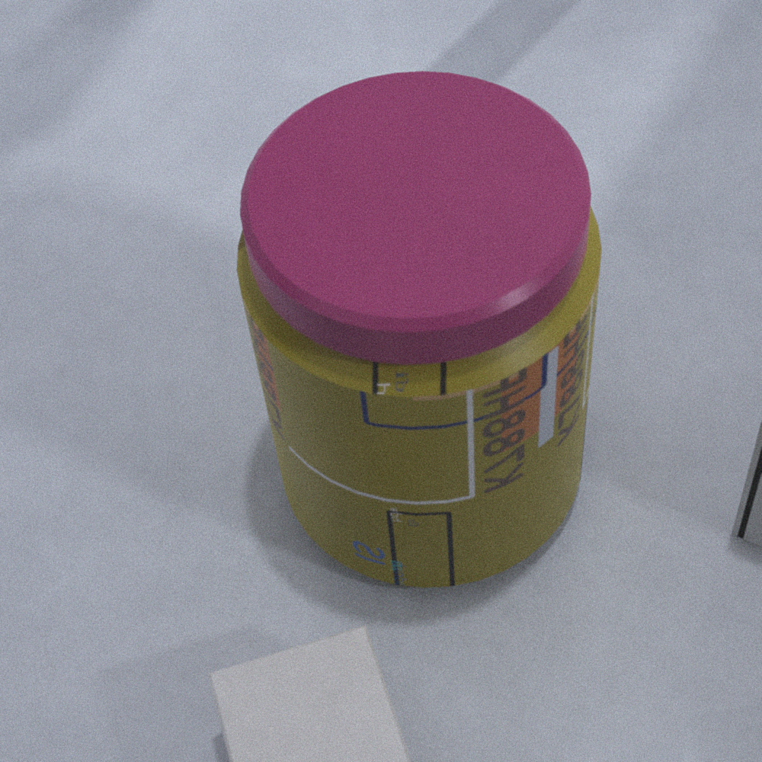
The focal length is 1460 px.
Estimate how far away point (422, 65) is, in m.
0.497
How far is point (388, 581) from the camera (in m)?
0.376
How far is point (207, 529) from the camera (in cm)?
39.6
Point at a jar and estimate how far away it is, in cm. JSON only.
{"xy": [423, 321], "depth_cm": 29.2}
